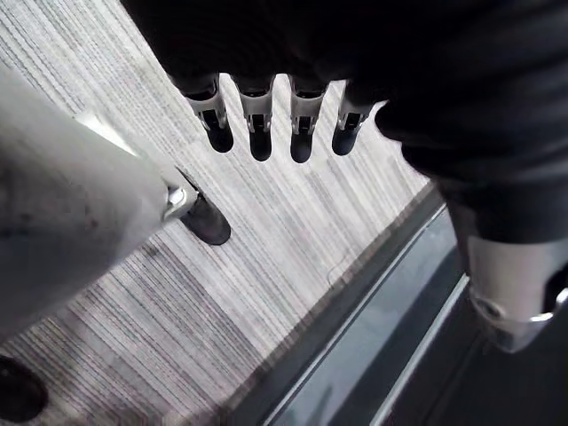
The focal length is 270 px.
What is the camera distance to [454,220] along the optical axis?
0.08 metres

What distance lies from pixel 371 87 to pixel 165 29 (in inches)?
2.09

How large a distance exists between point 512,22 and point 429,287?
68.9 cm

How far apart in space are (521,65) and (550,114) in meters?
0.01

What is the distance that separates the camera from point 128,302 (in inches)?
18.20

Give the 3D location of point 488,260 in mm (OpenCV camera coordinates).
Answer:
(57, 11, 79)

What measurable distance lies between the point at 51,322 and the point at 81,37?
0.46 metres

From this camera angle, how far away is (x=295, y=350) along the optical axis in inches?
22.29

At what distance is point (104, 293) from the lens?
0.45 meters

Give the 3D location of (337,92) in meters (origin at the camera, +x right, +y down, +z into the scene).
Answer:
(0.118, -0.328, 0.693)

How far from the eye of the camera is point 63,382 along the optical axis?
1.365 ft

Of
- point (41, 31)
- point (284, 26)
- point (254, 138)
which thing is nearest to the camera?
point (284, 26)

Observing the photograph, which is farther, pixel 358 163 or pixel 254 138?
pixel 358 163

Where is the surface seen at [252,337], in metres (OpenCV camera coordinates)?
(-0.081, 0.241, 0.559)

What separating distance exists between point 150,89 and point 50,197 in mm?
507

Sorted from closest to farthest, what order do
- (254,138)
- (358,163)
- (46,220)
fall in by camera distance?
(46,220) → (254,138) → (358,163)

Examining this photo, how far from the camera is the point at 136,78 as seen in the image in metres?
0.48

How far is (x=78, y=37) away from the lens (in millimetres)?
447

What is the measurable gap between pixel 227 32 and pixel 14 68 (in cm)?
56.4

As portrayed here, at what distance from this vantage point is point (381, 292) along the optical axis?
1.847 ft

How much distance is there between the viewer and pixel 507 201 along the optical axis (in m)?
0.06

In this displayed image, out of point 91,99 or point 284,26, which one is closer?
point 284,26

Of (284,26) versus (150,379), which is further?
(150,379)
